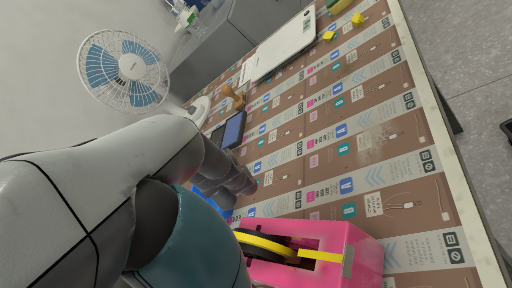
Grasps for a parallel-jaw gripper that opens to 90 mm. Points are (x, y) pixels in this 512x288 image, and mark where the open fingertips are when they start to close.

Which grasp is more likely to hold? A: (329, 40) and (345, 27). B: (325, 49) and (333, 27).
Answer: B

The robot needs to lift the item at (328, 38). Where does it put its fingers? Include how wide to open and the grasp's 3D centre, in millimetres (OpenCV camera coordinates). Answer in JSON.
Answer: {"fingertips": [[317, 48], [342, 26]], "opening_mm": 68, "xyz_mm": [168, -240, 647]}

